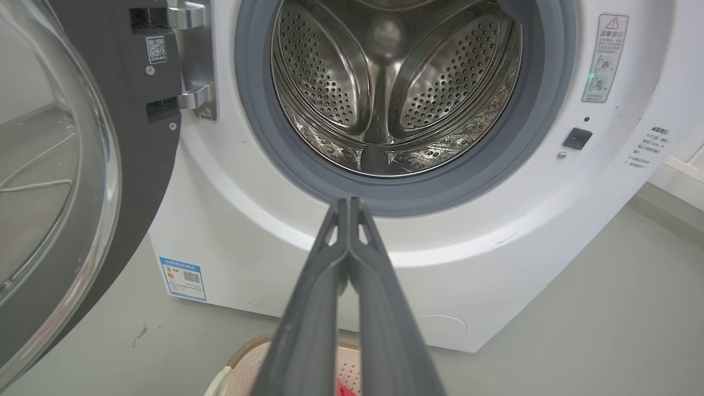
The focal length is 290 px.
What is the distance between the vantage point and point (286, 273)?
1.567ft

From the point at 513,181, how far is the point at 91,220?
1.349ft

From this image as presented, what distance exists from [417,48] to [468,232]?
0.425 meters

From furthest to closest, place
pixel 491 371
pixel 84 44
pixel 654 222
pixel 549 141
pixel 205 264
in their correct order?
pixel 654 222 > pixel 491 371 > pixel 205 264 > pixel 549 141 > pixel 84 44

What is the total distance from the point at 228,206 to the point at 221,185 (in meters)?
0.031

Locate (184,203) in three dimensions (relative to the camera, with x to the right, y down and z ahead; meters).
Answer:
(-0.232, 0.008, 0.404)

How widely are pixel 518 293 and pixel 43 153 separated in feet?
1.883

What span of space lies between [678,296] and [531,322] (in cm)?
62.1

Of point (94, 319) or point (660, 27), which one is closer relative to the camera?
point (660, 27)

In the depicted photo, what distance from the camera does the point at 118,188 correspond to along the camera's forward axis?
17.5cm

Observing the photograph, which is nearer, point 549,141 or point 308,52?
point 549,141

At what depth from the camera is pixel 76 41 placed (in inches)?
7.35

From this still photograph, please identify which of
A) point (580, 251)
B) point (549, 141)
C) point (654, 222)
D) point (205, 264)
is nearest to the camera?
point (549, 141)

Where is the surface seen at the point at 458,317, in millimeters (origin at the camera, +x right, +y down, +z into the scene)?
(186, 211, 516)

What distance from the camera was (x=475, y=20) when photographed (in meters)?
0.582

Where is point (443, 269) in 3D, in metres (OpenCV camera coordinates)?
(0.136, 0.106, 0.437)

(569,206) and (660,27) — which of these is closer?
(660,27)

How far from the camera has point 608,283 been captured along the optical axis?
86.2 cm

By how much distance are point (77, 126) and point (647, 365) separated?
109.9cm

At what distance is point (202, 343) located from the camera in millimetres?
530

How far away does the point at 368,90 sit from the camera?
2.228 feet

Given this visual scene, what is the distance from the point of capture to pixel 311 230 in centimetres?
43.9

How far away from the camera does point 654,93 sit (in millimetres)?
261
